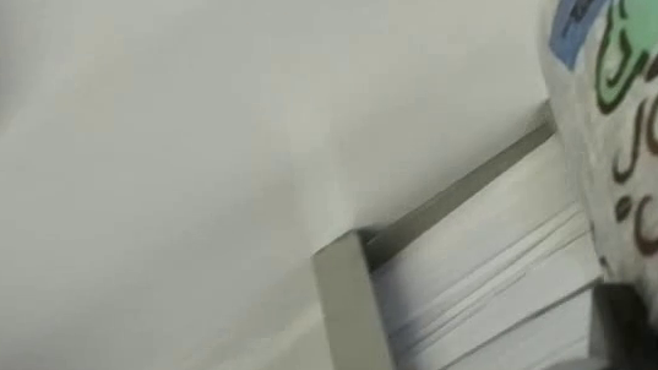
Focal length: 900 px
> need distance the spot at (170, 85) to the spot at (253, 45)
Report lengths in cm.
3.2 cm
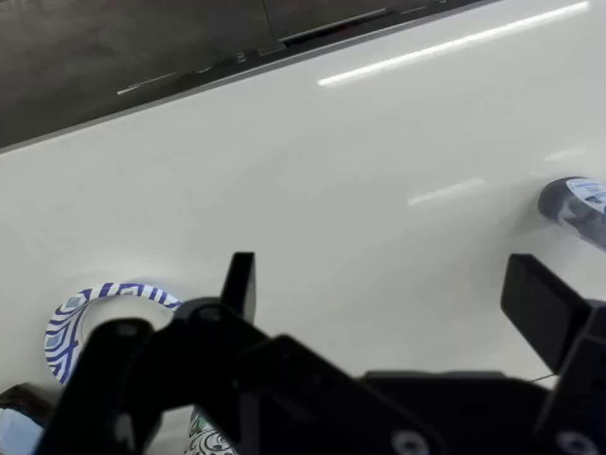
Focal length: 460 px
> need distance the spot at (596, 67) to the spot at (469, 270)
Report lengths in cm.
23.2 cm
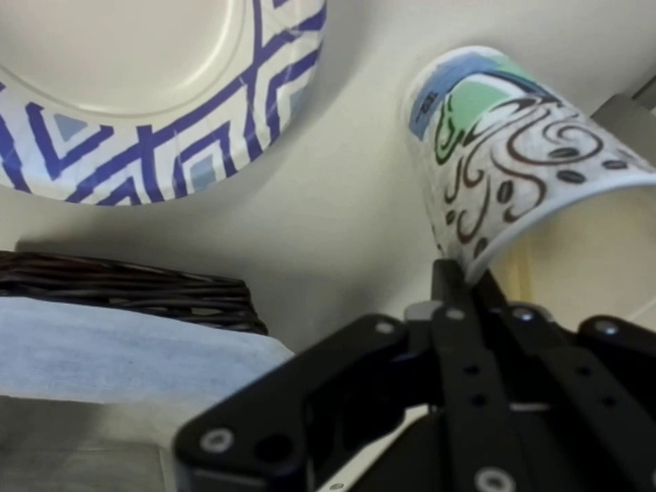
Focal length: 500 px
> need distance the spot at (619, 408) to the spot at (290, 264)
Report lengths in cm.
21.9 cm
